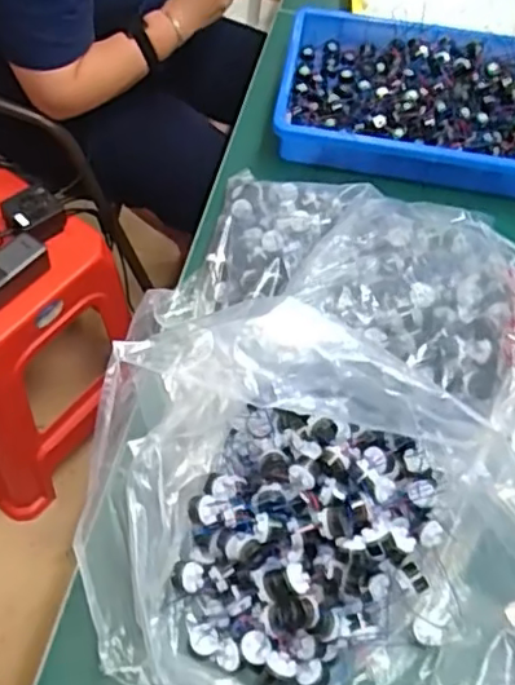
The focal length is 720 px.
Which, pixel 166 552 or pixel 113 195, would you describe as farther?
pixel 113 195

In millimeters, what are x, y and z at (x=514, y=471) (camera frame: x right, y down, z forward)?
(194, 96, 585)

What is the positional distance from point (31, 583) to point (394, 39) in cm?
108.8

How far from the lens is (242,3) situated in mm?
2502

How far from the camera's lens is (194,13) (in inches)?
42.24

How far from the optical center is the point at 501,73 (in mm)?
911

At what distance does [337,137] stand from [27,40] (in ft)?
1.757

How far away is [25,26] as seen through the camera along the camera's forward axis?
1.027 m

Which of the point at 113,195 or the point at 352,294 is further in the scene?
the point at 113,195

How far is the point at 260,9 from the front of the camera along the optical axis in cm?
252.6

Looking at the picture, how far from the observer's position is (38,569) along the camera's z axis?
131.6 centimetres

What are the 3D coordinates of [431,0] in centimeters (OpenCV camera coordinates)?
(25.4, -50.2, 105.0)

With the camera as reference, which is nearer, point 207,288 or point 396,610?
point 396,610

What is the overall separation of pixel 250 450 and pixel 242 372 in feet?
0.435

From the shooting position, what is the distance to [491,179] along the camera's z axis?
838 mm

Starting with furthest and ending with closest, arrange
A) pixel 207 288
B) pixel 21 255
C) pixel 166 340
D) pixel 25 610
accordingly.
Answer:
pixel 25 610
pixel 21 255
pixel 207 288
pixel 166 340

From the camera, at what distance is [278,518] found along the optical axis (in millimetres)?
555

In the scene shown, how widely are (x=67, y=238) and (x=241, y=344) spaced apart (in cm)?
68.4

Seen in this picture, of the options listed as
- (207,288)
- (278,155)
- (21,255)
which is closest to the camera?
(207,288)

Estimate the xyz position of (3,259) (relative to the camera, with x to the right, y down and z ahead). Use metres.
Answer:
(-0.377, -0.123, 1.027)

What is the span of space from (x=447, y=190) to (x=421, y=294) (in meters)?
0.253

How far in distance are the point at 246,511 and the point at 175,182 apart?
2.838 ft

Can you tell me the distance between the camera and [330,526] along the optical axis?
538 mm
